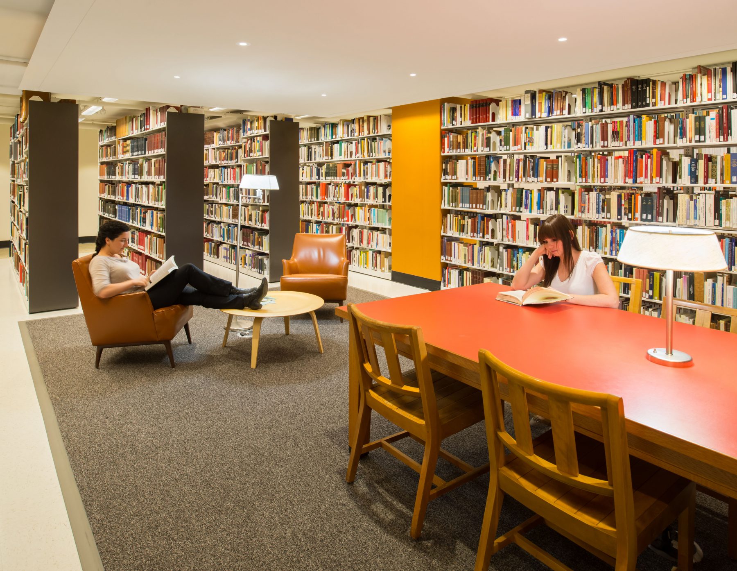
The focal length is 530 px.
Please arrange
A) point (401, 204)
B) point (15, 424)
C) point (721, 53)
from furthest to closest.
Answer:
point (401, 204) → point (721, 53) → point (15, 424)

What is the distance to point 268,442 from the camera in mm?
2818

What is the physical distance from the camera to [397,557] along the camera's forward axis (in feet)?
6.35

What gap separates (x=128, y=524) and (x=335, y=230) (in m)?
6.61

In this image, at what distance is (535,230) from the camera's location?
5.51 meters

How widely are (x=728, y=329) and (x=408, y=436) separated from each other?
301cm

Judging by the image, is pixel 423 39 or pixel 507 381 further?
pixel 423 39

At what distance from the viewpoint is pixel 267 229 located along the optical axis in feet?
25.3

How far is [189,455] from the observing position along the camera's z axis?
8.78 feet

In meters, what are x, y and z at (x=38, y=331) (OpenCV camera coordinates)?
(-3.01, 0.42, 4.84)

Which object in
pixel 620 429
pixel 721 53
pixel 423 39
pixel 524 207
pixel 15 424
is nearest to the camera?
pixel 620 429

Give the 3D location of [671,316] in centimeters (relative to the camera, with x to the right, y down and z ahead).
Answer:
(106, 11, 186)

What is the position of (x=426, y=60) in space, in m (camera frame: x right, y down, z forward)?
(0.46, -1.79, 4.25)

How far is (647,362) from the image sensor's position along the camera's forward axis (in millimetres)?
1820

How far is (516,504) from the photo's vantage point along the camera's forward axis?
223 cm

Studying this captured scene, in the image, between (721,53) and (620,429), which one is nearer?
(620,429)

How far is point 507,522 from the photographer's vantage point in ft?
6.93

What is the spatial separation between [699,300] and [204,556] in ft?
8.12

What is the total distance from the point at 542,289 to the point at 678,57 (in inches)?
102

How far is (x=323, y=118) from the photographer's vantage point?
8195mm

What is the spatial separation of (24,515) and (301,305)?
7.91 ft

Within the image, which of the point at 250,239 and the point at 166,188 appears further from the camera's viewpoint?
the point at 250,239

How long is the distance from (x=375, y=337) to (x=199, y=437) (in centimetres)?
127
